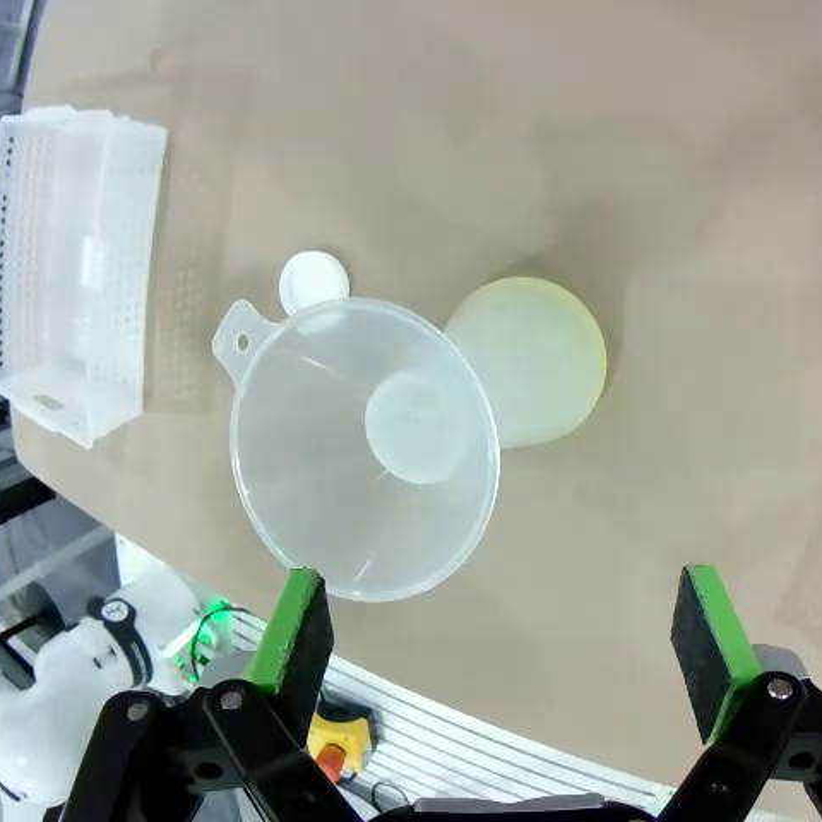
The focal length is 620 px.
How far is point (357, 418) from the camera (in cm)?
24.9
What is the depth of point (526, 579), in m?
0.436
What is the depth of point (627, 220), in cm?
34.8
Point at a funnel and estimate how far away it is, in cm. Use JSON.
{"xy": [367, 447], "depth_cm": 25.1}
